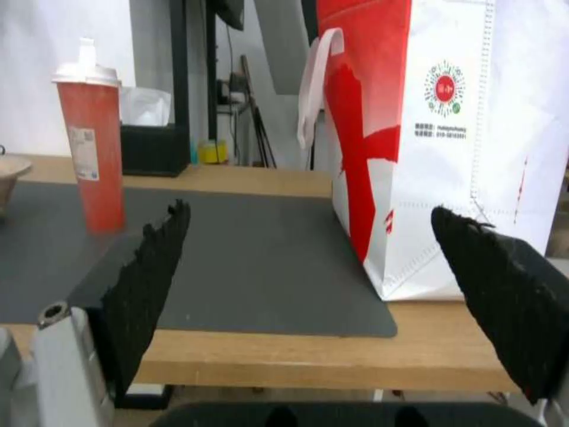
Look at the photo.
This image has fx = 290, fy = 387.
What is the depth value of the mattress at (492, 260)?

I can't spot any mattress.

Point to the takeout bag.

(439, 143)

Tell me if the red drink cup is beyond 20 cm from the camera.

Yes.

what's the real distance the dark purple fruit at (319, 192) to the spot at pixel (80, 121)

I can't find the dark purple fruit in this picture.

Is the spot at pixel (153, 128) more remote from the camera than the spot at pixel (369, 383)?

Yes.

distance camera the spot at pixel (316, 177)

About 81.9 cm.

